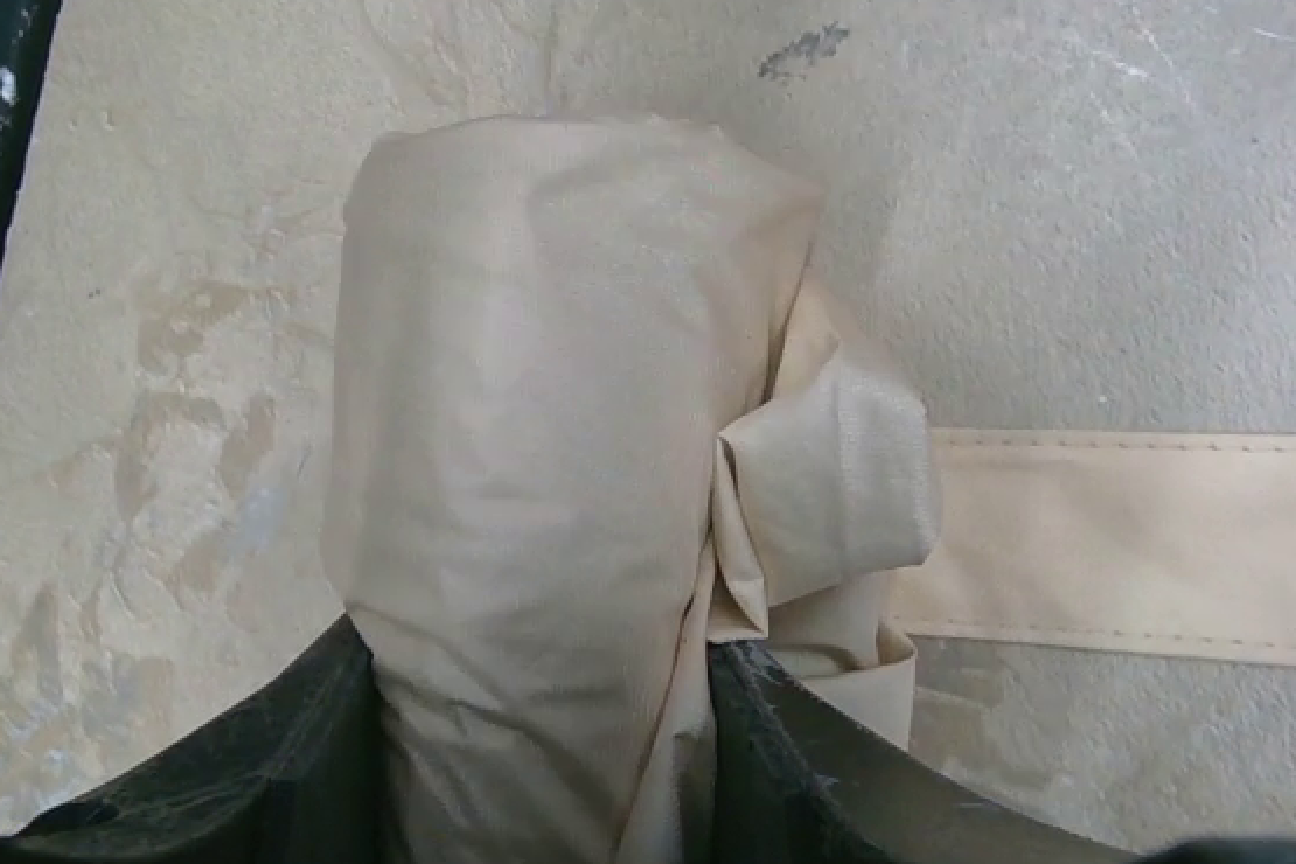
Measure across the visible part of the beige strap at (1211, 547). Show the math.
Real span ≈ 2.9 cm
Endpoints: (1209, 656), (1215, 435)
Span in the image = √((1215 - 1209)² + (656 - 435)²) = 221 px
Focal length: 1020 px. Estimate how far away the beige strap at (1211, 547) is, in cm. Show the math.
Distance from the camera = focal length × real span / span in the image = 1020 × 2.9 / 221 = 13.4 cm
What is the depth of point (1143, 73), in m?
0.13
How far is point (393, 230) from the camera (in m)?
0.11
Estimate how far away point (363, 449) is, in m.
0.12
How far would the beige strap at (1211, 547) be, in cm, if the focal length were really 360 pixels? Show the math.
Distance from the camera = focal length × real span / span in the image = 360 × 2.9 / 221 = 4.7 cm
